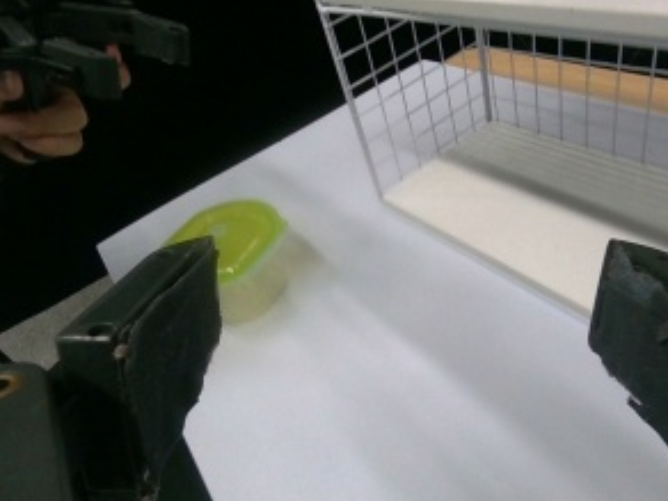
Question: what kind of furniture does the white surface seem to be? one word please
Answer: table

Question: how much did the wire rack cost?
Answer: the photo can't show what the rack cost, so i can't tell.

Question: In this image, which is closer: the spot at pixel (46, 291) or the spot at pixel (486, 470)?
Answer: The spot at pixel (486, 470)

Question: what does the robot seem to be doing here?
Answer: reaching to pick something up

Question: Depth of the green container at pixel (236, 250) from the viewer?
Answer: 38.9 cm

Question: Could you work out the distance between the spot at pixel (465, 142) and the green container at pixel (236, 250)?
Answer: 25.5 cm

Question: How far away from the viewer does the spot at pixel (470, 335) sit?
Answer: 33.8 cm

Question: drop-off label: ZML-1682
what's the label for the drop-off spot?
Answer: the drop-off label is ZML-1682.

